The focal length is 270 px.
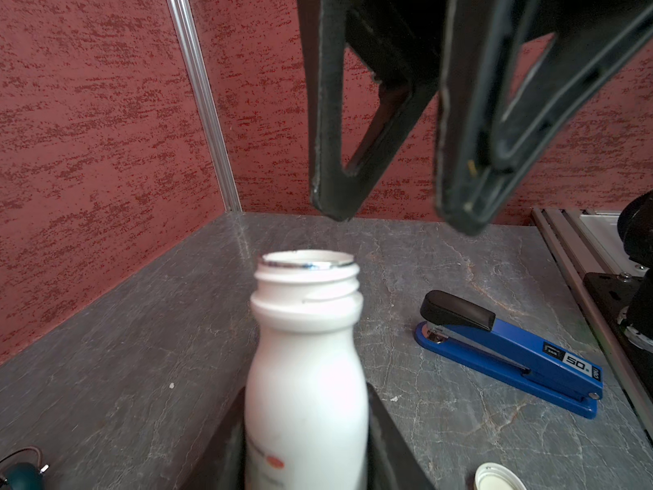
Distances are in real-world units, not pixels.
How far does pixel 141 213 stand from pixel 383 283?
1.682ft

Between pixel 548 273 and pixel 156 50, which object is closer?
pixel 548 273

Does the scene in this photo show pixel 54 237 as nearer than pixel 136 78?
Yes

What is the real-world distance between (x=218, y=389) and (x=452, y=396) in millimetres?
242

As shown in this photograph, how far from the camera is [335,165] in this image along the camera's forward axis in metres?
0.090

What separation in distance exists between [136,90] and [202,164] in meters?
0.212

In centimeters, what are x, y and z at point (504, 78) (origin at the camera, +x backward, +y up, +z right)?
(-5.2, 2.8, 3.2)

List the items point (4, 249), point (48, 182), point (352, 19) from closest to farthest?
point (352, 19) < point (4, 249) < point (48, 182)

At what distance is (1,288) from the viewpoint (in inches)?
14.50

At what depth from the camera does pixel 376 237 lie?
54.8 centimetres

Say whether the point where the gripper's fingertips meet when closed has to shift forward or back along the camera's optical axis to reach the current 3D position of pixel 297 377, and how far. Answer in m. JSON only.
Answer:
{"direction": "back", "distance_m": 0.030}

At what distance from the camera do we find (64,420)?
0.281 metres

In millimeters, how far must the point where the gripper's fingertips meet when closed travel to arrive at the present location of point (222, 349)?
293

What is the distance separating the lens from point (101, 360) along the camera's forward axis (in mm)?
348

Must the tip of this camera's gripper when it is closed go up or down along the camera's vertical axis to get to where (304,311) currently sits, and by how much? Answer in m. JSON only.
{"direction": "up", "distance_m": 0.036}

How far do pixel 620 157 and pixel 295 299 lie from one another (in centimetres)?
67.1

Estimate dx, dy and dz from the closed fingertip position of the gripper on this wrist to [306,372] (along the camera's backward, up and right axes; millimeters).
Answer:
(30, 23, 4)

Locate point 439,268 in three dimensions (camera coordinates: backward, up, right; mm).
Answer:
(-444, -34, 173)

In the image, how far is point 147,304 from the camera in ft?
1.449

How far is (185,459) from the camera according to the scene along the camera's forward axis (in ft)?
0.795

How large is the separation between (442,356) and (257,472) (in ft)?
0.955

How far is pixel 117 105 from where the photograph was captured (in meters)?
0.497

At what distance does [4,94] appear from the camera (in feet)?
1.160

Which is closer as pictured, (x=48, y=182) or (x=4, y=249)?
(x=4, y=249)

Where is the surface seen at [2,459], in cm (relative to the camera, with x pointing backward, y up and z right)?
(-25.0, -20.0, -32.3)

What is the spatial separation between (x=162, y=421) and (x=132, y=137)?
19.92 inches

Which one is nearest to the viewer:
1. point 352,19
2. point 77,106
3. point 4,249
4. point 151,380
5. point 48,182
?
point 352,19
